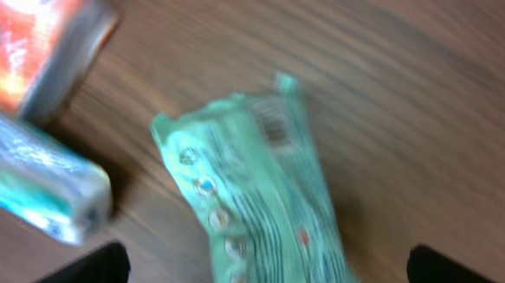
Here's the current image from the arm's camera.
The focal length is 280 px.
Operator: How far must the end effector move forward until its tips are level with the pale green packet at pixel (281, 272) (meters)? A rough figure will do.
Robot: 0.03 m
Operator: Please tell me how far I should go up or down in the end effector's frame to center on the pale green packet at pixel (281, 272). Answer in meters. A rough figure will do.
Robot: 0.04 m down
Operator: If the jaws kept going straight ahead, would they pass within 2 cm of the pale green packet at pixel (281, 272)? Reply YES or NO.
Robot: NO
